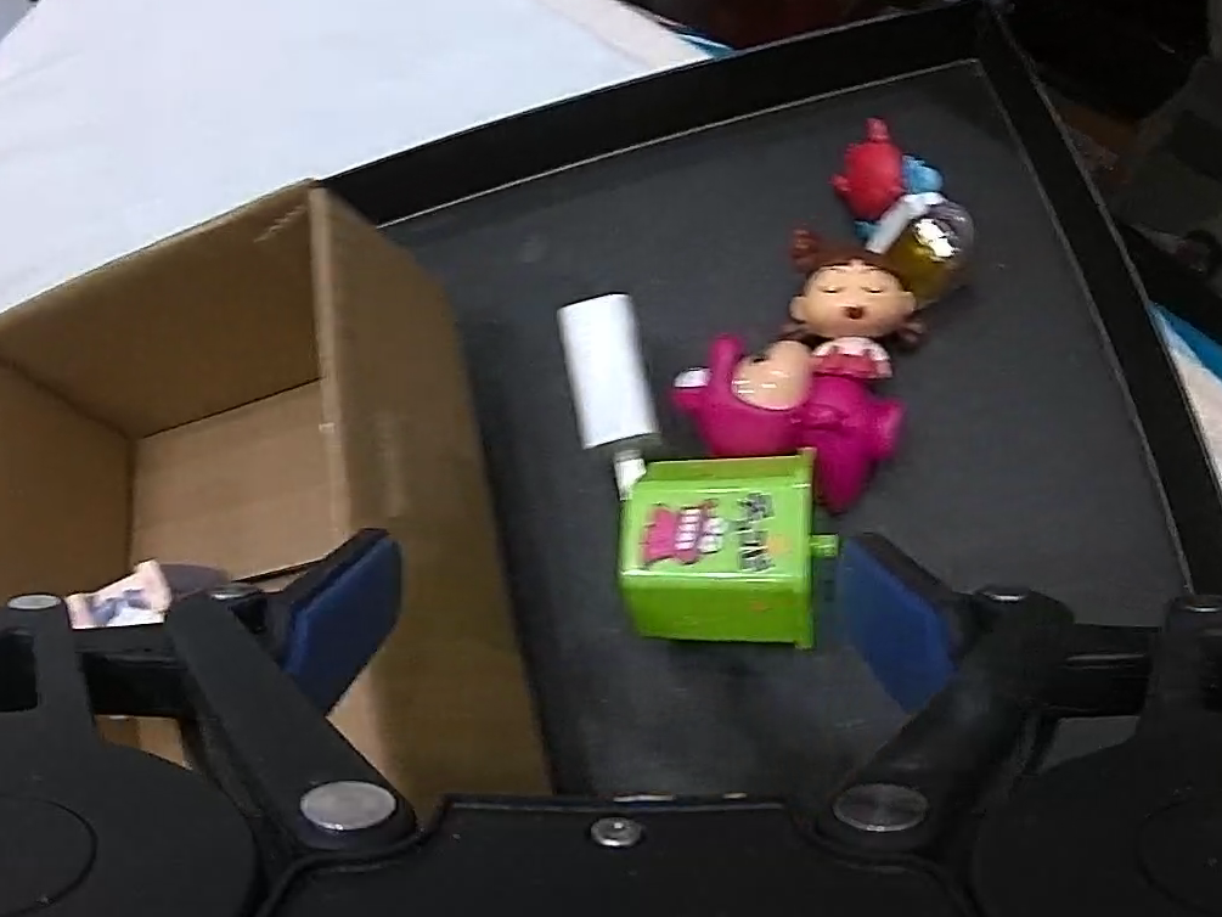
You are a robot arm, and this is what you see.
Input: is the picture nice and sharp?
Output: no, it's a bit blurry
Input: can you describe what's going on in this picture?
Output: a gripper with blue pads is held over a black tray with a handful of small items in it, including a green box, a white cylinder and some colorful toy figures. an open cardboard box sits on the left with something small inside it. there's white fabric behind the tray.
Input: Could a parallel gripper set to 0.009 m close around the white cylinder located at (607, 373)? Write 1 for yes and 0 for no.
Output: 0
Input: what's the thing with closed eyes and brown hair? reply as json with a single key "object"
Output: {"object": "girl doll figure"}
